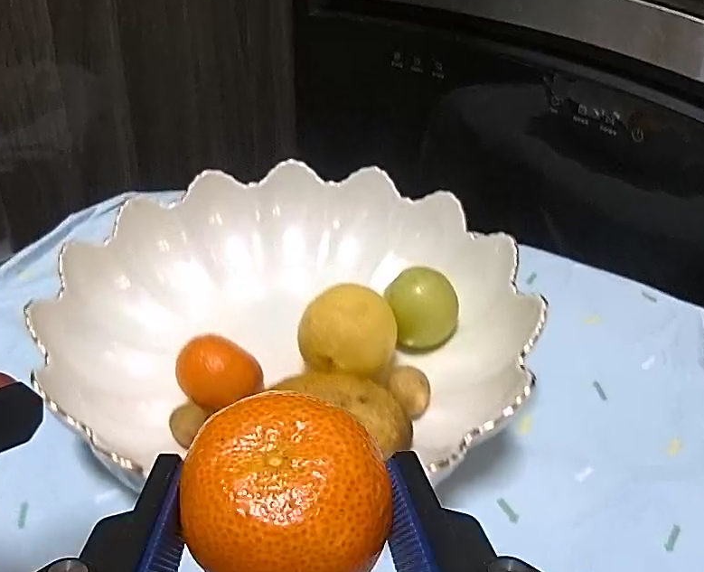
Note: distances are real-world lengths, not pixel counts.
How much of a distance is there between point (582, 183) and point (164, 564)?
0.49m

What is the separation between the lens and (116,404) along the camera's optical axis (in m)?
0.28

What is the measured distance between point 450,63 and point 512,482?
1.357 ft

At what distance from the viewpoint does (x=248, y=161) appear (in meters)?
0.76

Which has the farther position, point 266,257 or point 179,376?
point 266,257

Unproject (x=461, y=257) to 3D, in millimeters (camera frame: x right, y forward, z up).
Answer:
(71, 357, 18)

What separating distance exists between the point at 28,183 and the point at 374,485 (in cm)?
58.6

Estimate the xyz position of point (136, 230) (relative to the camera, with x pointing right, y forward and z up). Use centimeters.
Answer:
(-14.6, 35.8, 3.9)

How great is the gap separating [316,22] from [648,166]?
0.41 meters

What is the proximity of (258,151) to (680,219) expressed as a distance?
1.813ft

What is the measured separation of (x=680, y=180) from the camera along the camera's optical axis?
1.336 feet

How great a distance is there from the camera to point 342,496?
0.311 feet

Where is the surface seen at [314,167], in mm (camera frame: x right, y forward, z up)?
(-49, 750, 162)

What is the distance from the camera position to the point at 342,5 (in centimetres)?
59.0

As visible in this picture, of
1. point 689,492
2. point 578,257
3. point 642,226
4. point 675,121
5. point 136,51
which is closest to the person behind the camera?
point 689,492

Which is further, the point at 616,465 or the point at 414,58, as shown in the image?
the point at 414,58

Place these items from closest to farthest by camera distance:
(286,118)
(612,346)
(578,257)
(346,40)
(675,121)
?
(612,346) < (675,121) < (578,257) < (346,40) < (286,118)

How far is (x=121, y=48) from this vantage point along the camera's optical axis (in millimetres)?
547

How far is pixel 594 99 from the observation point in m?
0.44

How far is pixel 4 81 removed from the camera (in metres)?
0.47

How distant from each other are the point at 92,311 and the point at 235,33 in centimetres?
47.7

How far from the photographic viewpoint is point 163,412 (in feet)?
0.95

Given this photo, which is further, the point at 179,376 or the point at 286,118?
the point at 286,118
